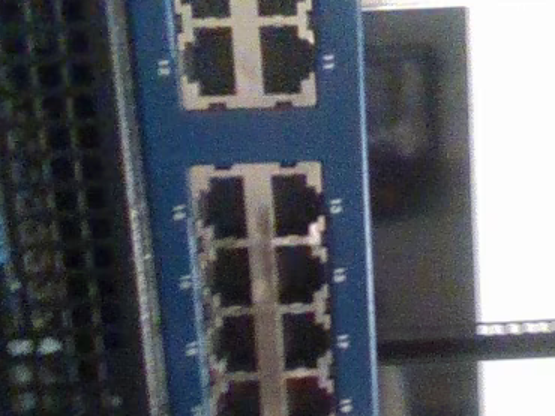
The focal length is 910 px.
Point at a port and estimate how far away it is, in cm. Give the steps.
Pixel: (305, 335)
Opposite edges: (306, 314), (306, 367)
Size in pixels = 367 - 314 = 53 px
True size ~ 1.1 cm
Distance from the camera = focal length * true size / size in pixels = 910 * 1.1 / 53 = 18.9 cm
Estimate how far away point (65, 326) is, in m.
0.175
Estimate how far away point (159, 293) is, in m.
0.184
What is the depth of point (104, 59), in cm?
16.6
